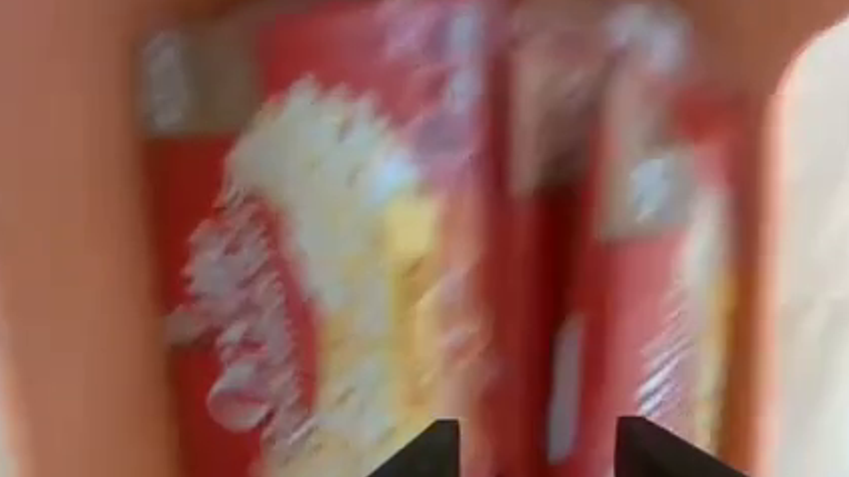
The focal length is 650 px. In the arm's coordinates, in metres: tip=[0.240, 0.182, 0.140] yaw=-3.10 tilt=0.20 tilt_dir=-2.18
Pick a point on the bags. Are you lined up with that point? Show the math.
Bags: pixel (328, 310)
Going straight down, the gripper lands at: (490, 368)
Gap right in the picture ≈ -0.038 m
Gap up in the picture ≈ 0.014 m
Picture right, in the arm's axes = (cos(yaw), sin(yaw)) = (cos(-3.10), sin(-3.10)) = (-0.999, -0.042)
Picture up, in the arm's axes = (-sin(yaw), cos(yaw)) = (0.042, -0.999)
Move = gap right × picture right + gap up × picture up = -0.038 × (-0.999, -0.042) + 0.014 × (0.042, -0.999) = (0.039, -0.012) m
Goal = tip + move = (0.240, 0.182) + (0.039, -0.012) = (0.279, 0.170) m
Distance to move = √(0.039² + (-0.012)²) = 0.041 m
Lined up (within 0.02 m)? 0.041 ≥ 0.02, so no
